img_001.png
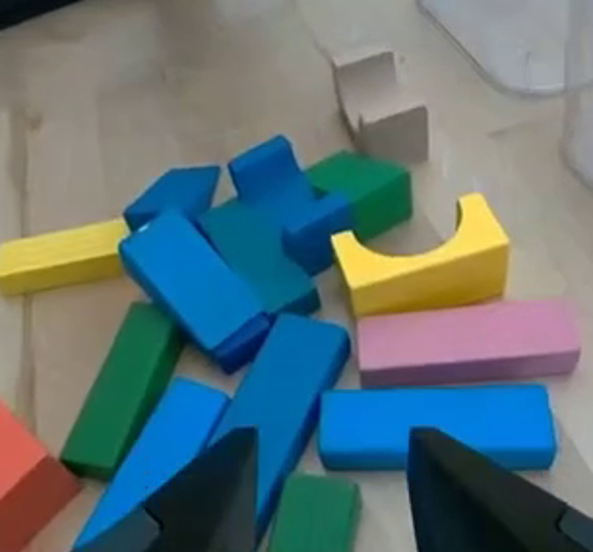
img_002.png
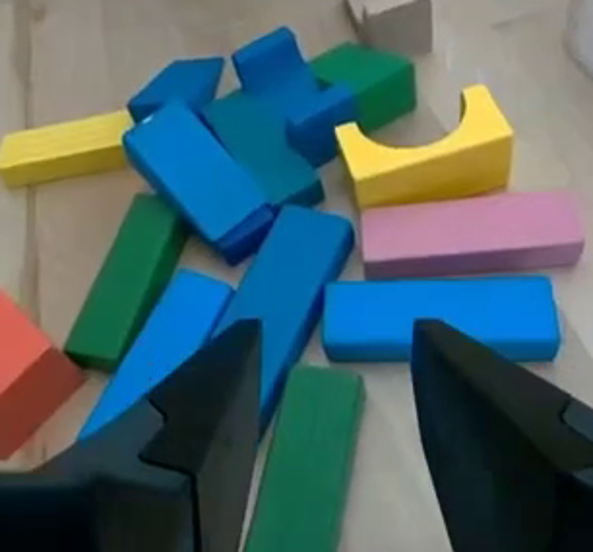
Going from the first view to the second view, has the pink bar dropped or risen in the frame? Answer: Risen
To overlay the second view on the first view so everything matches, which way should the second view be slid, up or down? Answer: Down
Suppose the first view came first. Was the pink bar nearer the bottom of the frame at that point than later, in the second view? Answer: Yes
